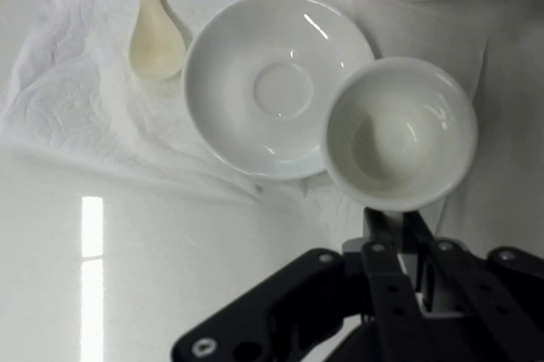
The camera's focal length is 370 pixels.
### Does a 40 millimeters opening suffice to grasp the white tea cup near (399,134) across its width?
No

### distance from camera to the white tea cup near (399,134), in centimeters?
Roughly 18.9 centimeters

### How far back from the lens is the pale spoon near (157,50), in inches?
Roughly 9.3 inches

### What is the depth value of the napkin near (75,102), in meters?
Roughly 0.236 meters

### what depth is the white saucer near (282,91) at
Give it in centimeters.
Roughly 23.6 centimeters

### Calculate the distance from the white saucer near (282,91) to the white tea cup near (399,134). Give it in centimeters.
Roughly 8.7 centimeters

